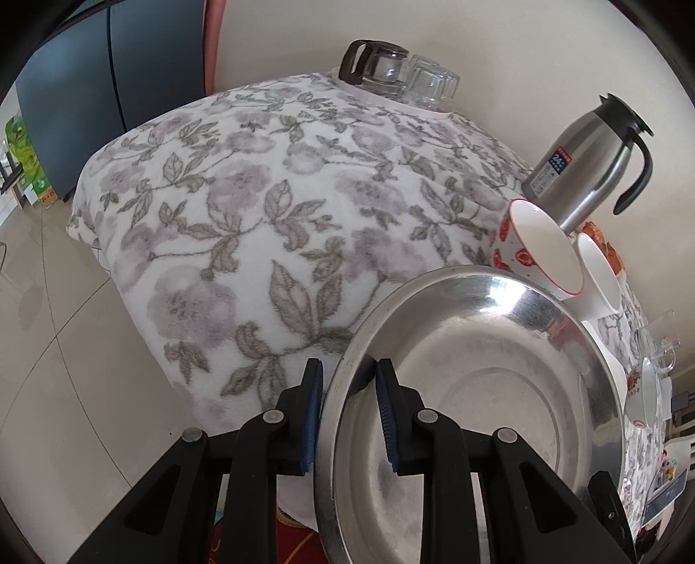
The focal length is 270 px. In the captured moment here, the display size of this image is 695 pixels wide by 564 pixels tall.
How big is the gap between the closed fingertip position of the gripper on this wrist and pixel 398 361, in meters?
0.029

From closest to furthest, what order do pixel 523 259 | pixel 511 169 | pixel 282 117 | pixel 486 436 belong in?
1. pixel 486 436
2. pixel 523 259
3. pixel 282 117
4. pixel 511 169

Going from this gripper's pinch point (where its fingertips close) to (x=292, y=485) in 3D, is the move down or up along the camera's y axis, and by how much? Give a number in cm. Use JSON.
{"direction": "down", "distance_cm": 7.7}

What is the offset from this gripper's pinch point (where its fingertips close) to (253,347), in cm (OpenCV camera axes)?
(-6.0, -0.3, 3.2)

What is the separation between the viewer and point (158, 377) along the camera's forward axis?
0.460 ft

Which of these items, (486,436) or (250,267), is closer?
(486,436)

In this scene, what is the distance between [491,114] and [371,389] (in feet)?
2.147

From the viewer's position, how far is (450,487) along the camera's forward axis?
0.047 m

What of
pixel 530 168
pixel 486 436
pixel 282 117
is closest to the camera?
pixel 486 436

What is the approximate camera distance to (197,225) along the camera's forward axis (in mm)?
194

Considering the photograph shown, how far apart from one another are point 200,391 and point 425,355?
0.452 feet

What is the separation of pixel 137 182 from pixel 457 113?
0.639 m

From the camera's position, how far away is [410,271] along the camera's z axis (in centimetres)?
21.7

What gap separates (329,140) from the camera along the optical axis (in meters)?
0.284

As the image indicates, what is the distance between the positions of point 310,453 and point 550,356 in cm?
18.2

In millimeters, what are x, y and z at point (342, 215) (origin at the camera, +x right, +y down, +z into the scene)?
(-3, -73, 229)

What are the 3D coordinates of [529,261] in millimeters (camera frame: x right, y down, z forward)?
(151, -30, 181)

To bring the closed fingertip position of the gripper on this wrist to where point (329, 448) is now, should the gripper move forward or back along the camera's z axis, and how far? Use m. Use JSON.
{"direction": "back", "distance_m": 0.047}

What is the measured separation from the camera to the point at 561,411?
136 mm

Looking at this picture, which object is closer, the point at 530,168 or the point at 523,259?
the point at 523,259

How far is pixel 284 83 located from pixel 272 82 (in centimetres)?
2.5

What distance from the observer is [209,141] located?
248mm

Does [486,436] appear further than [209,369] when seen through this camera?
No

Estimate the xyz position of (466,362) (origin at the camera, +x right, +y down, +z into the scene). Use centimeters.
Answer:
(7.2, 3.9, 14.6)

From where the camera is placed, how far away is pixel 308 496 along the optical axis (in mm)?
127

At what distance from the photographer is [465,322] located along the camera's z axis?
15.7 cm

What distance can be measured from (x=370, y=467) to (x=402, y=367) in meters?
0.056
